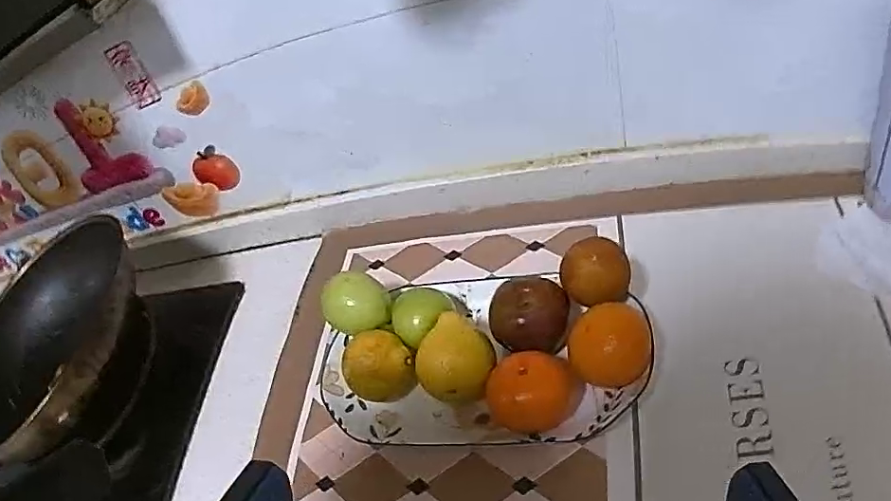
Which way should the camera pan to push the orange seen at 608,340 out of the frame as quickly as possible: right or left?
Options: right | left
left
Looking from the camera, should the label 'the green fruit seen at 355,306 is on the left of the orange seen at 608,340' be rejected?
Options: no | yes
no
